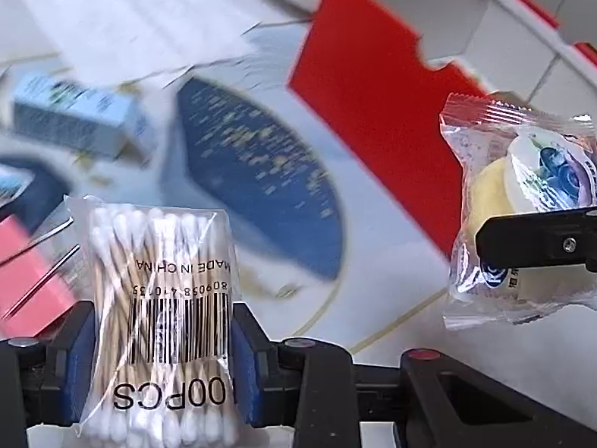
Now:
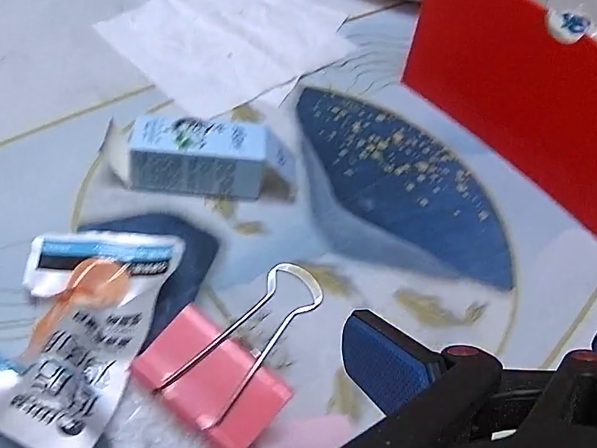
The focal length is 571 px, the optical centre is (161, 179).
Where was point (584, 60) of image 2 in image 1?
[449, 88]
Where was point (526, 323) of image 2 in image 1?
[340, 311]
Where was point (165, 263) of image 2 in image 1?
[12, 192]
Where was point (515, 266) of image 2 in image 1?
[344, 261]
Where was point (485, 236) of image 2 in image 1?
[322, 230]
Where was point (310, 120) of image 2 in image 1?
[187, 104]
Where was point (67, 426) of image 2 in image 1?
out of view
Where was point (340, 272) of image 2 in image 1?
hidden
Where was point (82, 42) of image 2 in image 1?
[11, 8]
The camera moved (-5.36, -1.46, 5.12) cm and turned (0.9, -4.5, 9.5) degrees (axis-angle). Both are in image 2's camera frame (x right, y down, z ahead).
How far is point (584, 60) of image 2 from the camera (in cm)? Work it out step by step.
In image 1: (449, 88)
Lens distortion: too large to triangulate
Depth: about 25.9 cm
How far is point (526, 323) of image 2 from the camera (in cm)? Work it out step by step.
In image 1: (340, 311)
Lens distortion: too large to triangulate
Depth: about 24.7 cm
